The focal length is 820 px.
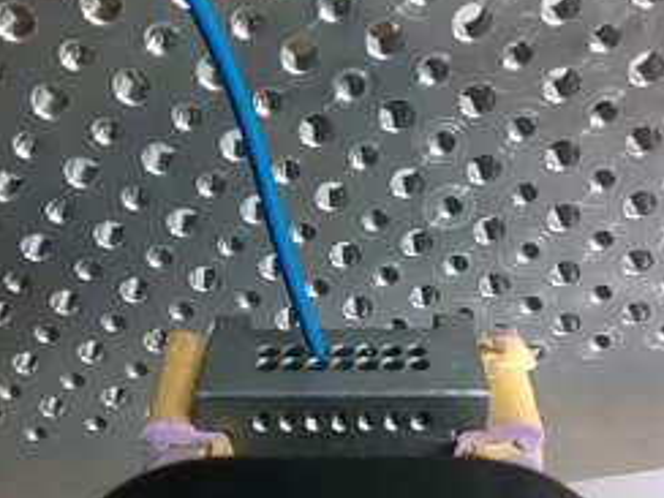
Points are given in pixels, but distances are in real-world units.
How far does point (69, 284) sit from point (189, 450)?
0.430ft

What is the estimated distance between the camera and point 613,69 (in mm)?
193

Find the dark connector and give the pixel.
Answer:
[341, 398]

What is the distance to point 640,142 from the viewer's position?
0.21m

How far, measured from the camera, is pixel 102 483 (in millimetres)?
280

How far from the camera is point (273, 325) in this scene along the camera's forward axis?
23.9 cm

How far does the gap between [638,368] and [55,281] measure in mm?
176

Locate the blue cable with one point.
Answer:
(238,96)

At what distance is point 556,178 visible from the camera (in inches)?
8.31

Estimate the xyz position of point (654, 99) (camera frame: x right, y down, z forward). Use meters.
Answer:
(0.078, -0.036, 0.198)

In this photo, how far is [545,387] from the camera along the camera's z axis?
0.26 m

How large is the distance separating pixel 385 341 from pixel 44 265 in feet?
0.44

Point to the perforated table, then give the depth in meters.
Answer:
(638, 167), 0.210 meters

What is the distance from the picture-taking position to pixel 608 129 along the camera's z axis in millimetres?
203

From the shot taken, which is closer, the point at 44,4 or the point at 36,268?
the point at 44,4

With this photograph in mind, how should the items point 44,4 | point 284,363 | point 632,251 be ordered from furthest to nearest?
1. point 632,251
2. point 44,4
3. point 284,363

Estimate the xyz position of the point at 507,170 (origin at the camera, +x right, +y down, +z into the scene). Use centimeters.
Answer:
(4.5, -2.0, 20.9)

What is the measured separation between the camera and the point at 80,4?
0.589ft

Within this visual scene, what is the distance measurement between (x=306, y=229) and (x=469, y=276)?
0.157 ft

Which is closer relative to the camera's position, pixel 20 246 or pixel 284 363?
pixel 284 363
